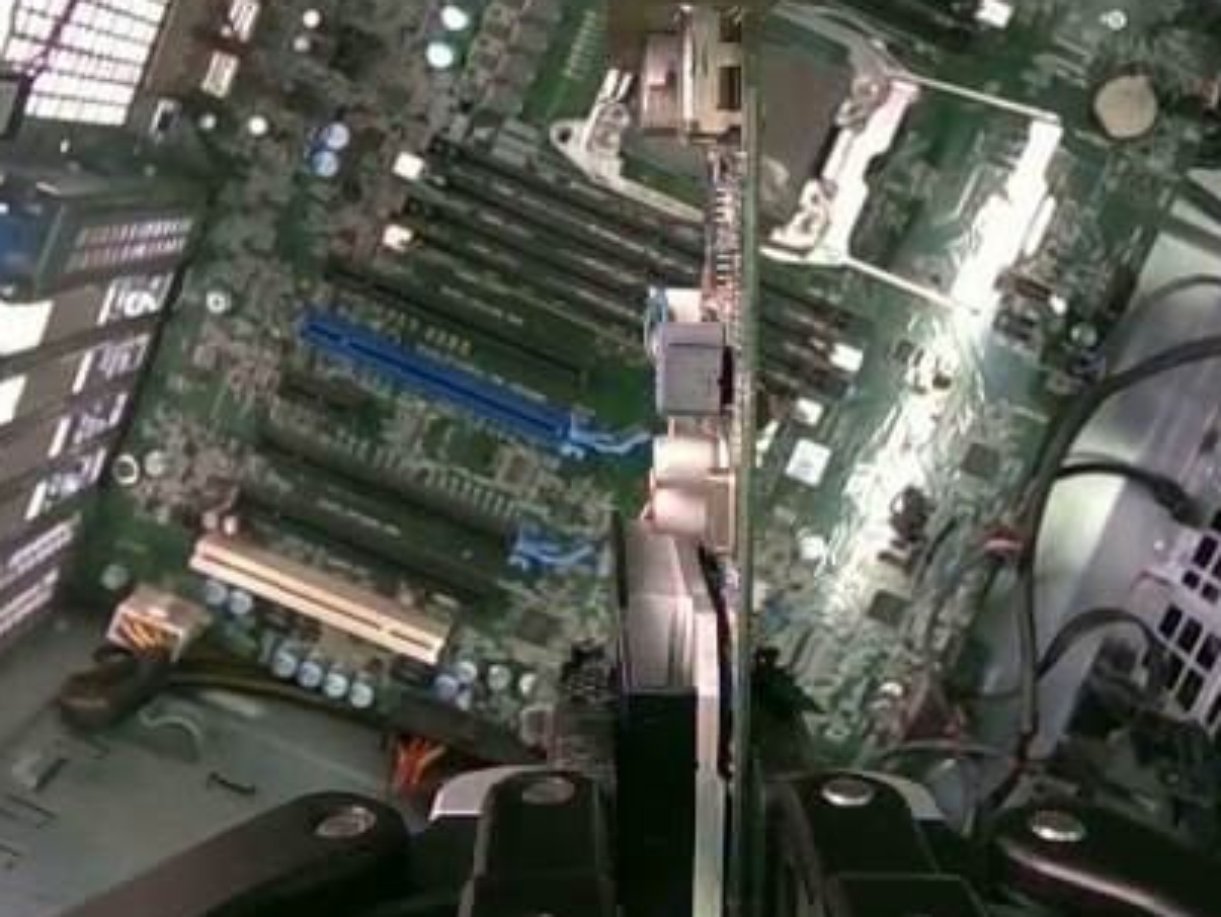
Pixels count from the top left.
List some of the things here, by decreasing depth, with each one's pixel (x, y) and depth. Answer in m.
- black cable: [1164, 490], 0.405 m
- black cable: [238, 681], 0.393 m
- black cable: [1091, 620], 0.391 m
- black cable: [119, 681], 0.349 m

